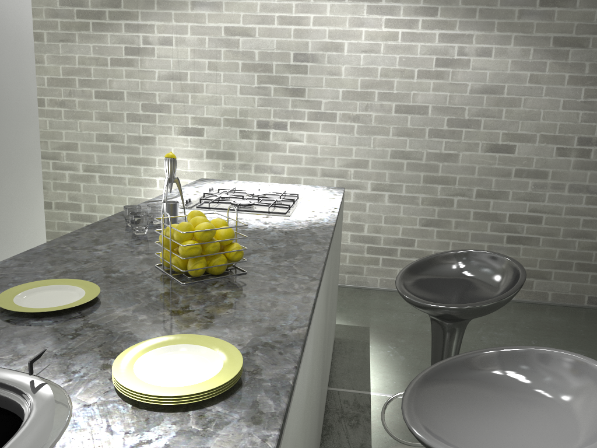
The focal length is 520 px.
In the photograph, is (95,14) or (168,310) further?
(95,14)

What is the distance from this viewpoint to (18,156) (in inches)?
119

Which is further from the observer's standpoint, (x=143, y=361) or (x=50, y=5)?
(x=50, y=5)

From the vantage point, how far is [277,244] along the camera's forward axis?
5.81 feet

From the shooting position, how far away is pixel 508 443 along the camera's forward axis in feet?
3.41

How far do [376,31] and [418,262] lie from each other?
2400 millimetres

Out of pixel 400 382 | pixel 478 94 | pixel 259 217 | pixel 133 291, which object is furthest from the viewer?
pixel 478 94

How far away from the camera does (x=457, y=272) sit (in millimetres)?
2049

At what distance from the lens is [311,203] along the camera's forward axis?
2.55 m

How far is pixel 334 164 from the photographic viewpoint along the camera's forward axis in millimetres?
4111

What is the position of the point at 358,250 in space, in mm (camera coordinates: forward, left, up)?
(4239, -490, -218)

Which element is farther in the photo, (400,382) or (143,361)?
(400,382)

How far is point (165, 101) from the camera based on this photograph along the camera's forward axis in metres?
4.18

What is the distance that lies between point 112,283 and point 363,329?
2.41m

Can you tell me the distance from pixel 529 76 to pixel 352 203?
160 cm

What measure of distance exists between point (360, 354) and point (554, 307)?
6.21 feet

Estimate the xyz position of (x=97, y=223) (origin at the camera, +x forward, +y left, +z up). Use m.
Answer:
(1.95, 0.76, 0.00)

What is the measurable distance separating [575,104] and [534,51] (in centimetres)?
49

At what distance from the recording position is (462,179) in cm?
402

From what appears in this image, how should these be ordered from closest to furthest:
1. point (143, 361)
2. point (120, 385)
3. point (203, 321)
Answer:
point (120, 385) < point (143, 361) < point (203, 321)

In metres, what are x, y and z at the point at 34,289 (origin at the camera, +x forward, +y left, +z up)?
(1.23, 0.63, -0.16)

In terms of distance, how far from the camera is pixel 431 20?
12.5 feet

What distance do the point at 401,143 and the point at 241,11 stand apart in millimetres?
1595
